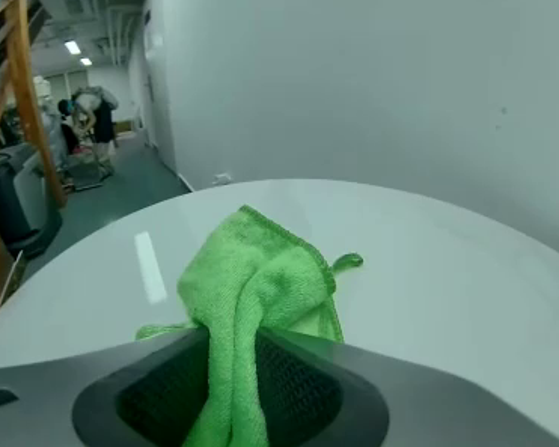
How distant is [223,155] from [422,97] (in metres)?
0.93

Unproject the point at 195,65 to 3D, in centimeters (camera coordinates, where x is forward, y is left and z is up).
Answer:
(106.5, 44.6, 90.1)

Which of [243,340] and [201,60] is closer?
[243,340]

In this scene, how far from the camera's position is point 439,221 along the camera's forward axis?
274 millimetres

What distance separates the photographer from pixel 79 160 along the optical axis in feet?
5.56

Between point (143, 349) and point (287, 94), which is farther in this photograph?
point (287, 94)

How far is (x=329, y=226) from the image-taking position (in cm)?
25.1

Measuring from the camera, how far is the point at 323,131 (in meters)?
0.56

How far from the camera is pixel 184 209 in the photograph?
0.852ft

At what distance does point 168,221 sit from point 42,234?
1.65m

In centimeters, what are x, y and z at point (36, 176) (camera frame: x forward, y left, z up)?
(100.4, 163.0, 32.1)

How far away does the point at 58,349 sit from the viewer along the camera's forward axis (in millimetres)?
103

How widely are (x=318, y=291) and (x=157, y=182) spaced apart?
7.931 ft

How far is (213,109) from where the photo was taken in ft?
3.42

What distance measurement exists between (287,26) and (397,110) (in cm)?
40.5

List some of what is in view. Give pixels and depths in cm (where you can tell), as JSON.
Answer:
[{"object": "round white tabletop", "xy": [463, 292]}, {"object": "green cloth", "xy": [244, 352], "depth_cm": 10.4}]

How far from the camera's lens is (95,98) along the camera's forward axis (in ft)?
6.62

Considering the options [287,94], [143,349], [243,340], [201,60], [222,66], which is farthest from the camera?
[201,60]
